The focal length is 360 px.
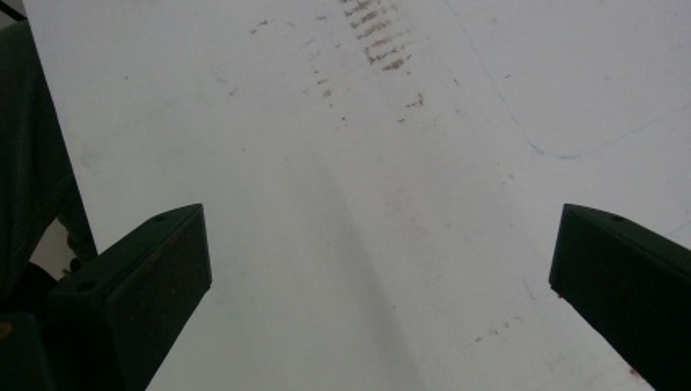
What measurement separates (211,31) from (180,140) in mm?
89

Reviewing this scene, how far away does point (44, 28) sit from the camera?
0.267m

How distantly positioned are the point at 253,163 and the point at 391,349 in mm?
154

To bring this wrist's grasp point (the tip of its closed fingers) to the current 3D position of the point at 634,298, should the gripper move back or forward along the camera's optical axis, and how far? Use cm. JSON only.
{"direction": "back", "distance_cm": 4.2}

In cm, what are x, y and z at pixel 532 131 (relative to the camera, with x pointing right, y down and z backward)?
(13.5, -4.6, -25.4)

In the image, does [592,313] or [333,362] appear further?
[333,362]

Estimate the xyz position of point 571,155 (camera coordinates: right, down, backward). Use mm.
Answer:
(161, -28, -251)

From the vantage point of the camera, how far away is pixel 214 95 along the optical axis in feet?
0.843

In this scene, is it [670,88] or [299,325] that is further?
[670,88]

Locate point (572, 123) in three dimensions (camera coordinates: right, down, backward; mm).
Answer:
(166, -52, -256)

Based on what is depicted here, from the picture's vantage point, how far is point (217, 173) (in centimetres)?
24.6

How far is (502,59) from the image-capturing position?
26.5cm

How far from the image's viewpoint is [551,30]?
271 mm

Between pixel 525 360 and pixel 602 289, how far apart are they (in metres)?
0.176

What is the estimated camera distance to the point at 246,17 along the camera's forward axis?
0.270 metres

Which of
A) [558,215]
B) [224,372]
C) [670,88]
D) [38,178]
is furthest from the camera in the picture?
[38,178]

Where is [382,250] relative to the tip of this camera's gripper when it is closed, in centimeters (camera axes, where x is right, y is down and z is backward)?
(1.6, 3.0, -12.4)

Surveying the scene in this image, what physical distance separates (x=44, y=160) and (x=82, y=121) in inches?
7.33

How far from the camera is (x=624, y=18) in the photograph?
274mm

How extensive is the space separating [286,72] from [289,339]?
0.186m

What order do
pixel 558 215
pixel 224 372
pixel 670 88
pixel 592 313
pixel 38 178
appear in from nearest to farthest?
1. pixel 592 313
2. pixel 224 372
3. pixel 558 215
4. pixel 670 88
5. pixel 38 178

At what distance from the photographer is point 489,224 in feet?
0.787

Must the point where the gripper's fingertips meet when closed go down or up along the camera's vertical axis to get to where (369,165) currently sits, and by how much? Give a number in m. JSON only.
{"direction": "up", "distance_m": 0.027}

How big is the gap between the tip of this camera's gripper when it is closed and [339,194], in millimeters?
132

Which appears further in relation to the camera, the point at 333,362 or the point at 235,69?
the point at 235,69

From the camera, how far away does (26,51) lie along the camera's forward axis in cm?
35.9

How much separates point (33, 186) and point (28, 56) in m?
0.135
